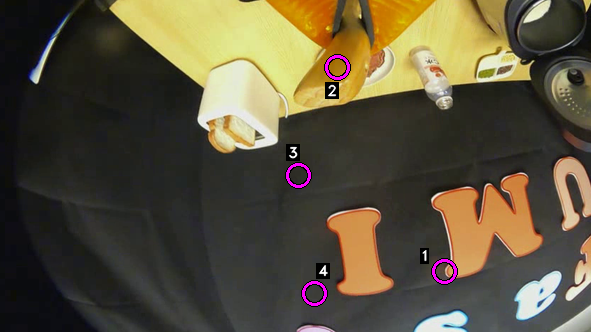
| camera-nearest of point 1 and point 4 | Point 1. |
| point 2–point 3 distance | 65.9 centimetres. |
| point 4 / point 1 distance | 40.9 centimetres. |
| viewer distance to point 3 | 74.8 centimetres. |
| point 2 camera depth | 9.5 centimetres. |
